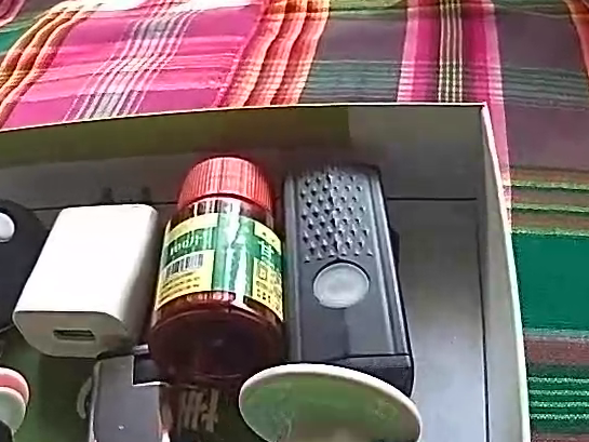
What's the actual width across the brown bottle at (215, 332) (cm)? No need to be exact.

3 centimetres, roughly.

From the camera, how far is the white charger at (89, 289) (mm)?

Maybe 162 millimetres.

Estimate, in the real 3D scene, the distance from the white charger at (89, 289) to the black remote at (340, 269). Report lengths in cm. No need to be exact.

6 centimetres

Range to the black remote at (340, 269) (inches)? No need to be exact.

Maybe 6 inches.

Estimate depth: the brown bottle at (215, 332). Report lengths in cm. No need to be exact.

14 centimetres, roughly.

